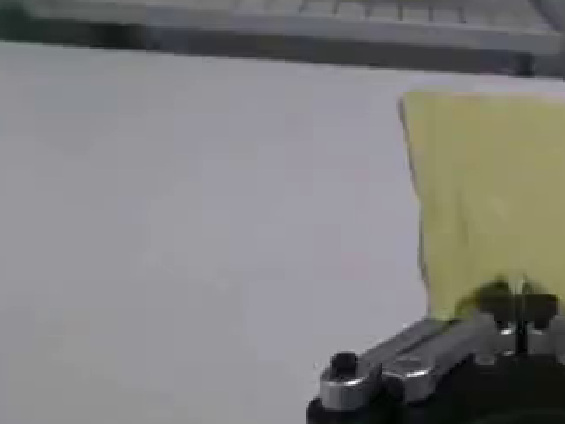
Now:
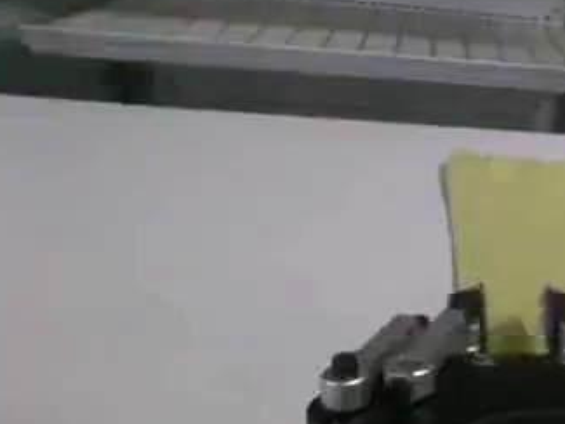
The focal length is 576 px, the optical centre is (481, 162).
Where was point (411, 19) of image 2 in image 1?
out of view
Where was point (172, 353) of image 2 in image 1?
[212, 199]
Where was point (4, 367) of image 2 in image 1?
[105, 204]
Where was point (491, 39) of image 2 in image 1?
[453, 4]
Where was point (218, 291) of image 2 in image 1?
[236, 168]
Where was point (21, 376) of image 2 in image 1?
[117, 208]
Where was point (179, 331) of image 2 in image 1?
[214, 188]
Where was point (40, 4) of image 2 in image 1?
out of view
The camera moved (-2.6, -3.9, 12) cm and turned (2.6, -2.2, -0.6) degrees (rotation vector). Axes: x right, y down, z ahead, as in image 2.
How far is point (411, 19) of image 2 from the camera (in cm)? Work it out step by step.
Same point in image 1: out of view, so can't triangulate
Depth by eye ≈ 114.8 cm
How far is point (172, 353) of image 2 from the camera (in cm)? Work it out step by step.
Same point in image 1: (212, 199)
Lens distortion: small
Corrected for the turn = (212, 199) rotated by (-2.6, 2.2, 0.6) degrees = (237, 222)
Parallax in y = 222 - 353 = -131 px
Pixels from centre = 222 - 162 = 60 px
Depth = (focal length * move down - pixels from centre * move ahead) / parallax = (576 * (-3.9) - 60 * 12) / (-131) = (-2246.4 - 720) / (-131) = -2966.4 / (-131) = 22.6 cm
